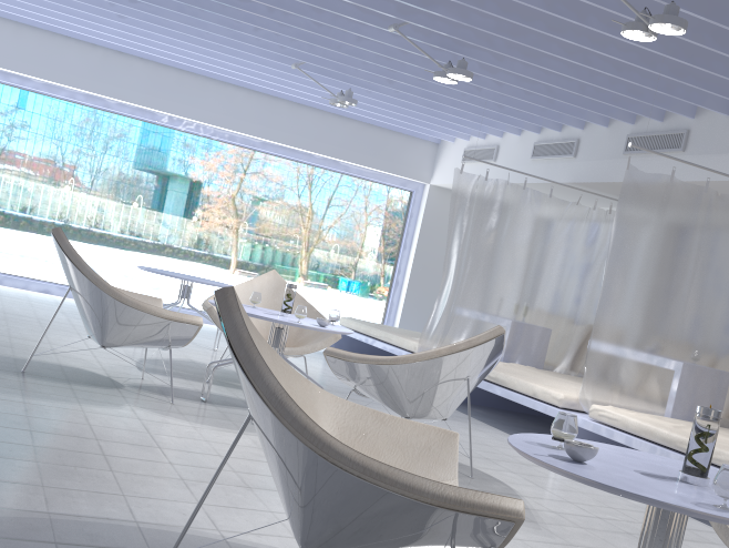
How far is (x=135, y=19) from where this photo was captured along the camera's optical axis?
833 cm

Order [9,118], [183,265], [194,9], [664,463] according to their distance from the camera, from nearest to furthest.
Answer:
[664,463] → [194,9] → [9,118] → [183,265]

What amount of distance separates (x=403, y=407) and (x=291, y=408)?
278 centimetres

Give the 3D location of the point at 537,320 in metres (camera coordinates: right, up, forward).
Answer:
(1.49, -0.40, 8.42)

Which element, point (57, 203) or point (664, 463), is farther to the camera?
point (57, 203)

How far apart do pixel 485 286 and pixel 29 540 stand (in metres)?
5.98

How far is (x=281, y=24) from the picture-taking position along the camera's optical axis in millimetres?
7355

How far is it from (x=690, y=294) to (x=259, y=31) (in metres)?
3.77

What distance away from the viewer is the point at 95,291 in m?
4.83

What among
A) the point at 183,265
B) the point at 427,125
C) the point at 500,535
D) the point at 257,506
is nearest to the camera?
the point at 500,535

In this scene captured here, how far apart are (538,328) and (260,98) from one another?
12.7 feet

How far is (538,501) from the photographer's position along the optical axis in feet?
14.8

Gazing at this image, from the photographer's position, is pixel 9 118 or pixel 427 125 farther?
pixel 9 118

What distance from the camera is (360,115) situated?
10.6 metres

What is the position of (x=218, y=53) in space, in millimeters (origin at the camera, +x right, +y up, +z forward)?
(-1304, 1965, 8953)

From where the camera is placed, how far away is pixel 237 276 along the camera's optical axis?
12.1 m

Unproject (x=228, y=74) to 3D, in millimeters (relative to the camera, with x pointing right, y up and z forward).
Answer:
(-1319, 1929, 9707)

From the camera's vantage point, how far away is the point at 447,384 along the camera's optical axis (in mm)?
4781

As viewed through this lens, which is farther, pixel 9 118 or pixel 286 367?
pixel 9 118

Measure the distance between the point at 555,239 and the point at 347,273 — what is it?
460 cm

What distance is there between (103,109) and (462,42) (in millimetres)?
4466

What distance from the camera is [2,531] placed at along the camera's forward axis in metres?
2.53

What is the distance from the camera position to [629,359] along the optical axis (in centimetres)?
607
